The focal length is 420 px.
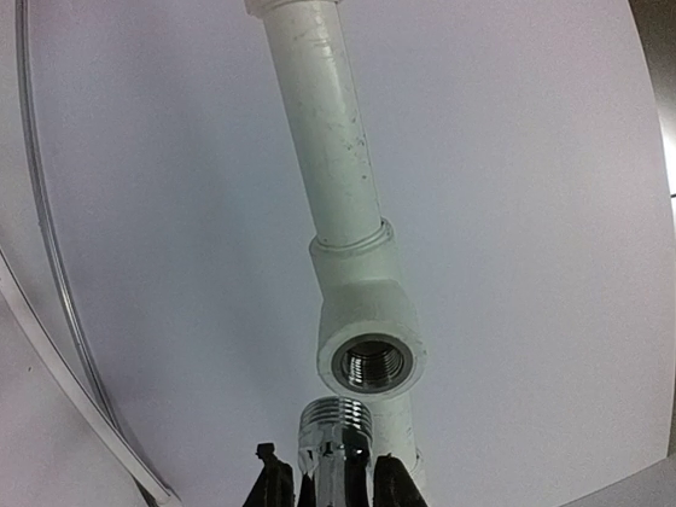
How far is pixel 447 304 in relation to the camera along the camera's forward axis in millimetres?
526

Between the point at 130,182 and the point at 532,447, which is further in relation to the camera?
the point at 532,447

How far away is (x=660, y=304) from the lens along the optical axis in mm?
531

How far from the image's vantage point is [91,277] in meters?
0.51

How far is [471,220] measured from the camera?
1.676 ft

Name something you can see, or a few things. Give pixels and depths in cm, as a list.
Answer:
- silver-grey metal faucet (337, 427): 9.4 cm
- white tee fitting (371, 365): 14.4 cm

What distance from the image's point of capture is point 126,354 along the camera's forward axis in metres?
0.53

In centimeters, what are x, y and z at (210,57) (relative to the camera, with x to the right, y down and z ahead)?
(-16.1, -25.2, 47.7)

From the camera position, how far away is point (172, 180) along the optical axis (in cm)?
49.9

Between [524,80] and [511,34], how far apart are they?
0.219ft

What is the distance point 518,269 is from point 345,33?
14.94 inches

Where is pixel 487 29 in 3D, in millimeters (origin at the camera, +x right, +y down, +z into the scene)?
(198, -298, 475)

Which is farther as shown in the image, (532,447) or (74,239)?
(532,447)

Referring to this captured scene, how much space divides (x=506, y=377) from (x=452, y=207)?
0.837 ft

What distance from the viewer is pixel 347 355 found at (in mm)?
141

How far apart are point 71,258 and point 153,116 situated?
0.23 meters

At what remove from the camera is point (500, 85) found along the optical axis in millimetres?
487
